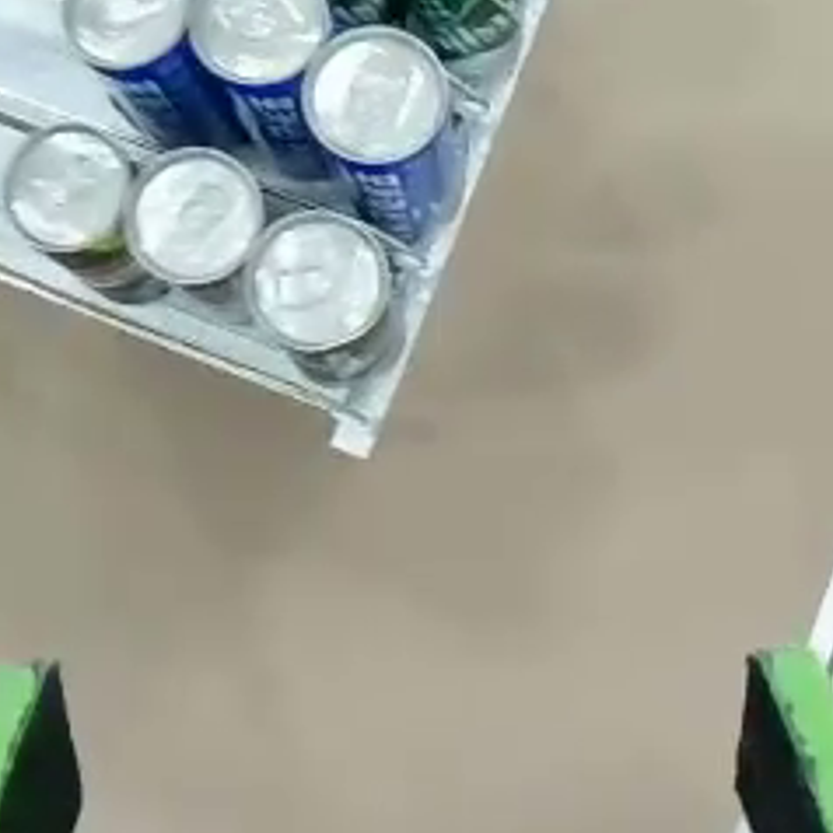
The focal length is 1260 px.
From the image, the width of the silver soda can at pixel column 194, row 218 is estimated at 5.0cm.
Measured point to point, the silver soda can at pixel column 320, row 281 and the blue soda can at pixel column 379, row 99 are 6.9cm apart.
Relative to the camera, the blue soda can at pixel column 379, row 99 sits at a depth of 44.6cm.
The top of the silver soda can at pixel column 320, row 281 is 12.6cm above the tabletop.
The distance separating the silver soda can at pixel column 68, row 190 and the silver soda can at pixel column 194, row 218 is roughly 5.2cm.
